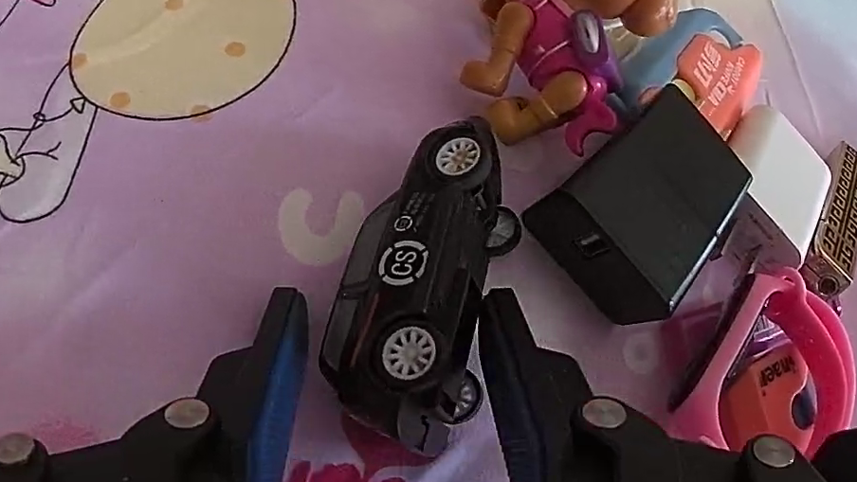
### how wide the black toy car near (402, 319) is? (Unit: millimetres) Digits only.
28

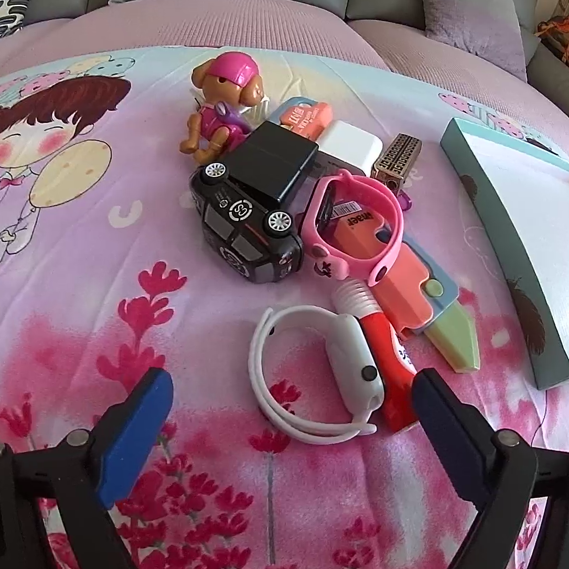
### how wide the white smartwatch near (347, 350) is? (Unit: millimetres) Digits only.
47

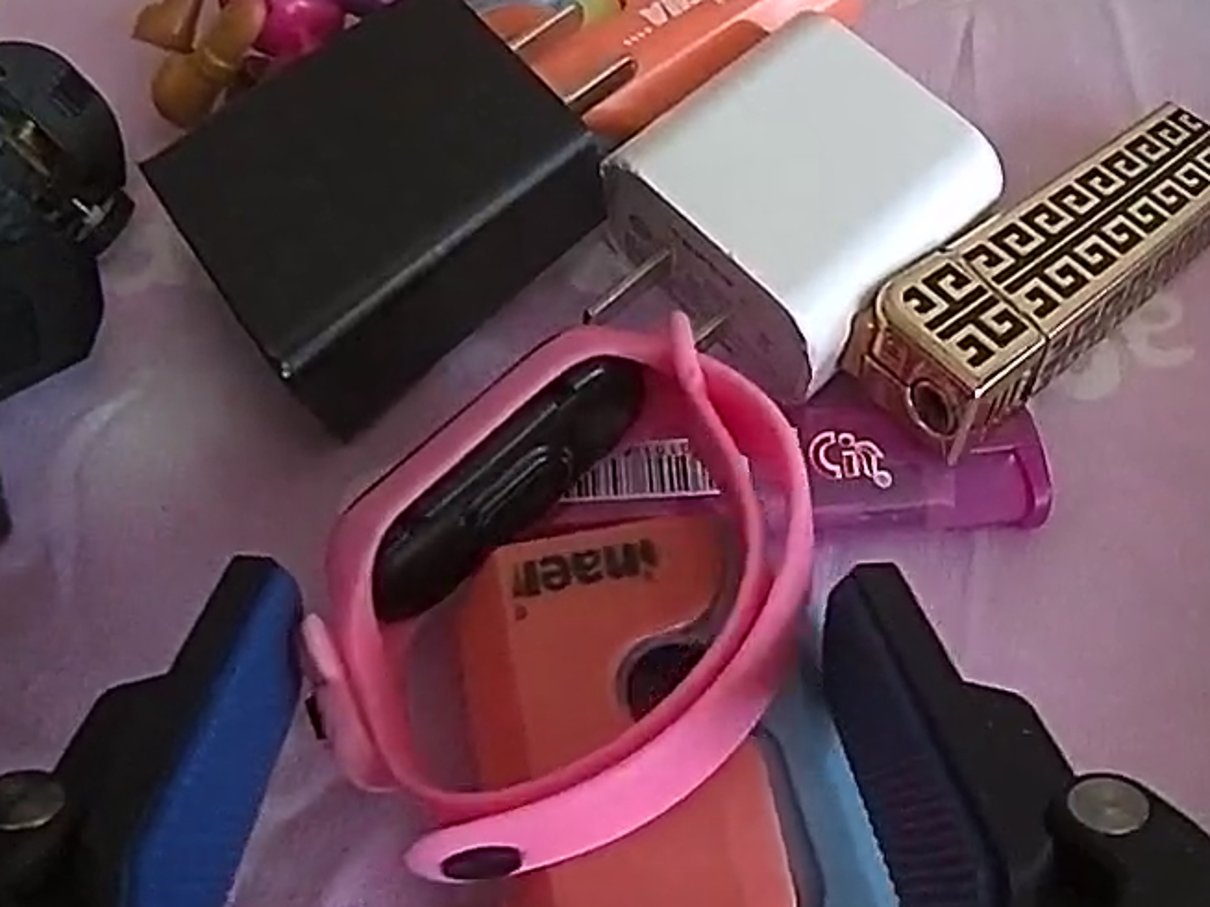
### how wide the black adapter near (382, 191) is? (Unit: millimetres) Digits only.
49

